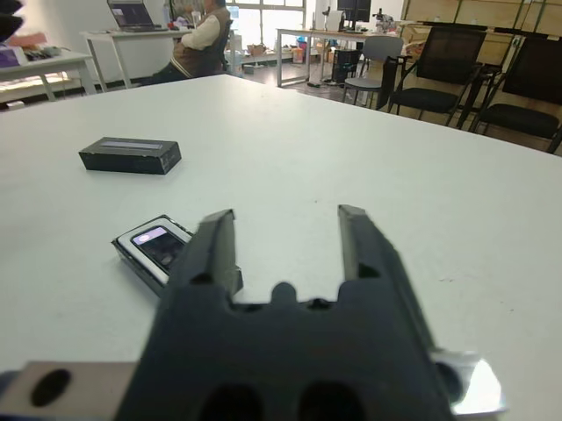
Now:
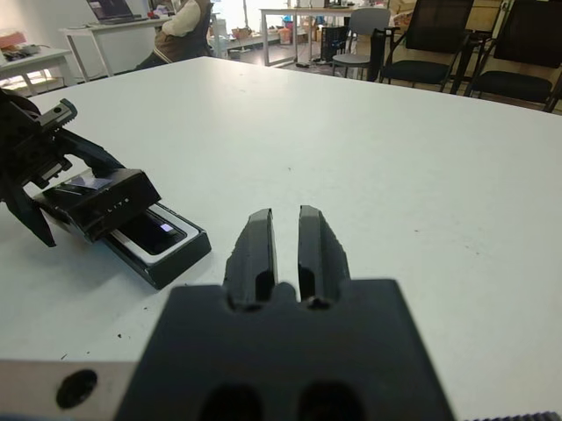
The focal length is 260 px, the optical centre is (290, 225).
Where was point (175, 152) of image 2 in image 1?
[192, 173]
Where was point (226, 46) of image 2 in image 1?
[240, 61]
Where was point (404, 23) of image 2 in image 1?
[416, 52]
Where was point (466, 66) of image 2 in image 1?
[475, 97]
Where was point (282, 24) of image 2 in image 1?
[296, 43]
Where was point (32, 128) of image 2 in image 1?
moved
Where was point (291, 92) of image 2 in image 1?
[307, 118]
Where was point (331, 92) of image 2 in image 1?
[346, 121]
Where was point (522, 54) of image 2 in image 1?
[531, 90]
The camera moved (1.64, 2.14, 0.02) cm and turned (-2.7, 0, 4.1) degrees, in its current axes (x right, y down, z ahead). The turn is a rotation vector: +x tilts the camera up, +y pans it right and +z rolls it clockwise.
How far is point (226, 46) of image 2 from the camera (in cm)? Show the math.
Match in image 1: (240, 61)
Lens distortion: small
With the camera's turn undone = (240, 61) rotated by (2.7, 0, -4.1) degrees = (226, 48)
Shift in y = 48 − 46 = 2 px, too small to triangulate
Depth by eye ≈ 356.6 cm
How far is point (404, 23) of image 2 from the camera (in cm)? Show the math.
Match in image 1: (416, 52)
Lens distortion: small
With the camera's turn undone = (416, 52) rotated by (2.7, 0, -4.1) degrees = (407, 25)
Shift in x = 407 − 404 = 3 px, too small to triangulate
Depth by eye ≈ 210.2 cm
